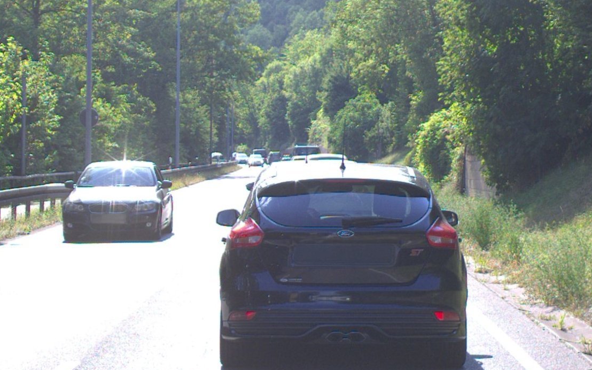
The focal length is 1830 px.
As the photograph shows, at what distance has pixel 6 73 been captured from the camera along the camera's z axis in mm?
48703

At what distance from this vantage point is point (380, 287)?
488 inches

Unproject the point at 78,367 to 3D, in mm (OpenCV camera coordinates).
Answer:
(-1561, 1304, 13219)

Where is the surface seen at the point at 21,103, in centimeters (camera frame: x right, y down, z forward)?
(-815, -241, 5462)

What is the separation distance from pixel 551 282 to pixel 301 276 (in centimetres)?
714

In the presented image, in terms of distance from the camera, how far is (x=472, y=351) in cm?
1286

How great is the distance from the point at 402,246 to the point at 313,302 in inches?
28.3

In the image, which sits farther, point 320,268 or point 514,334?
point 514,334

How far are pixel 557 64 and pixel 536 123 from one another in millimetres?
1351

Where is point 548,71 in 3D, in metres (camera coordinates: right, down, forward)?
(5.36, -2.39, 38.75)

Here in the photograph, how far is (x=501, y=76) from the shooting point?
39863 millimetres

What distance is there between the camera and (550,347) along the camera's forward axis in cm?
1448

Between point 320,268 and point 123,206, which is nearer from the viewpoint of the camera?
point 320,268

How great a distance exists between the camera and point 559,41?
3906cm

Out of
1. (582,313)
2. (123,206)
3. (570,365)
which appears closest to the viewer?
(570,365)

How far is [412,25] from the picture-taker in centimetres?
7785

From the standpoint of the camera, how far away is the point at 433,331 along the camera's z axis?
40.6 feet

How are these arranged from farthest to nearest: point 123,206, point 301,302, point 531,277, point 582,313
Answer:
1. point 123,206
2. point 531,277
3. point 582,313
4. point 301,302

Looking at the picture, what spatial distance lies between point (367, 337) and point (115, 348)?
2850mm

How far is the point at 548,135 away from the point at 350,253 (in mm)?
26753

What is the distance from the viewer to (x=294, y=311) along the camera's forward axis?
12394 millimetres

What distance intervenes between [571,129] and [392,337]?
2722 centimetres

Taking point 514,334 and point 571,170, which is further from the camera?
point 571,170
